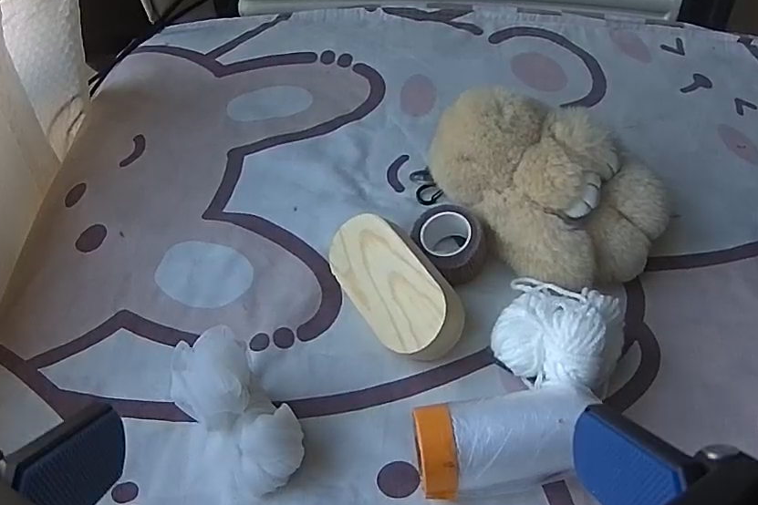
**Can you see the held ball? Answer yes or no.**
No

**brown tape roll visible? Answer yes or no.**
Yes

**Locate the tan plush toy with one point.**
[547, 184]

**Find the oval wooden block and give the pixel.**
[397, 287]

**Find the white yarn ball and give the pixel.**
[561, 334]

